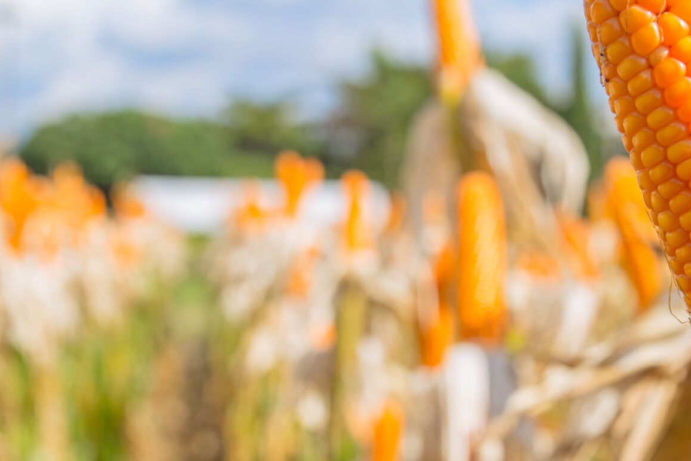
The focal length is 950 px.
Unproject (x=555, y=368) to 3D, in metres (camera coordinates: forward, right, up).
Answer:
(2.46, 0.55, -0.36)

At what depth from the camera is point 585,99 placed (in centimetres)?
2220

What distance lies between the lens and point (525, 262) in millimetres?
5340

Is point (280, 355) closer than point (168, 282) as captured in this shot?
Yes

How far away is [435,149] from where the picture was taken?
281 cm

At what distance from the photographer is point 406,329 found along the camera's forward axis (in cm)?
405

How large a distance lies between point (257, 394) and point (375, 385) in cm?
257

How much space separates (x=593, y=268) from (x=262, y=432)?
8.91ft

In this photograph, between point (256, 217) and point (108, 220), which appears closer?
point (256, 217)

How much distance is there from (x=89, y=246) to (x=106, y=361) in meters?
2.11

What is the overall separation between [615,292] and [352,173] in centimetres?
164

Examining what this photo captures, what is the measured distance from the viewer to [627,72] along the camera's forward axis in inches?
29.0

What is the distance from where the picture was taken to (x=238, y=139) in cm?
7852

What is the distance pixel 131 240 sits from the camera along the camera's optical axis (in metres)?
15.3

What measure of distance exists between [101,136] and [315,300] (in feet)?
202

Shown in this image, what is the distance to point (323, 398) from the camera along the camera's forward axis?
456cm

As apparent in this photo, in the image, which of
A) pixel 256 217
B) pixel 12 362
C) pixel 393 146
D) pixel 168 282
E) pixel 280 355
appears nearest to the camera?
pixel 12 362

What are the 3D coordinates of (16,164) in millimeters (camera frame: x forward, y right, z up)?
(5376, -1777, 347)

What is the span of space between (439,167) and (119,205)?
15.4 metres

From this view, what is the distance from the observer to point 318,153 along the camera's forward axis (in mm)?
69267

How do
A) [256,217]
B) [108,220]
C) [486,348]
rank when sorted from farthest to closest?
[108,220] > [256,217] > [486,348]

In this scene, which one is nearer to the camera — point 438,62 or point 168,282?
point 438,62

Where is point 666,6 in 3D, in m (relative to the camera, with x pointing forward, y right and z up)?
(0.73, 0.25, 0.17)
